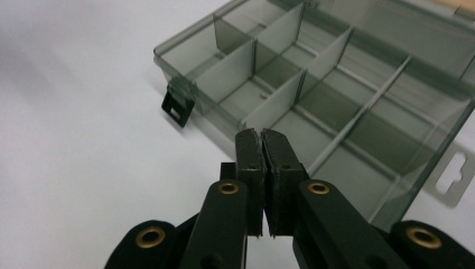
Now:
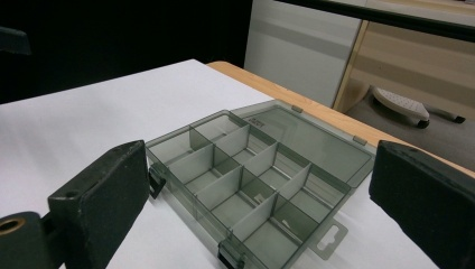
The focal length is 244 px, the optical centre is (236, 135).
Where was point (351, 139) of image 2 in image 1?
[451, 14]
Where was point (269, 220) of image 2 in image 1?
[343, 144]
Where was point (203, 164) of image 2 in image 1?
[241, 71]
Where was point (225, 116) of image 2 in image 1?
out of view
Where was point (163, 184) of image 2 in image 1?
[191, 107]
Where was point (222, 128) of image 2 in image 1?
[257, 16]
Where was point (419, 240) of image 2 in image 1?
on the gripper
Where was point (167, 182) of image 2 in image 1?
[196, 103]
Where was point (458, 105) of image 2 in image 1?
out of view
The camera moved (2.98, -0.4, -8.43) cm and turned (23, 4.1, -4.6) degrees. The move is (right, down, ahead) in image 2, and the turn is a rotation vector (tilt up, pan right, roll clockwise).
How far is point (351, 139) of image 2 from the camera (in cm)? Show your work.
Match in image 1: (451, 14)
Lens distortion: small
With the camera's turn undone = (451, 14) rotated by (-23, -4.1, 4.6) degrees = (409, 138)
Disparity in x = 409 − 351 = 58 px
Pixels from centre = 409 − 236 = 173 px
Depth = (focal length × move right − pixels from centre × move ahead) ÷ disparity = (244 × 2.98 − 173 × (-8.43)) ÷ 58 = (727.12 − (-1458.39)) ÷ 58 = 2185.51 ÷ 58 = 37.7 cm
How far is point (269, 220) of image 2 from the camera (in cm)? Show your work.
Match in image 1: (343, 144)
Lens distortion: small
With the camera's turn undone = (343, 144) rotated by (-23, -4.1, 4.6) degrees = (328, 256)
Disparity in x = 328 − 269 = 59 px
Pixels from centre = 328 − 236 = 92 px
Depth = (focal length × move right − pixels from centre × move ahead) ÷ disparity = (244 × 2.98 − 92 × (-8.43)) ÷ 59 = (727.12 − (-775.56)) ÷ 59 = 1502.68 ÷ 59 = 25.5 cm
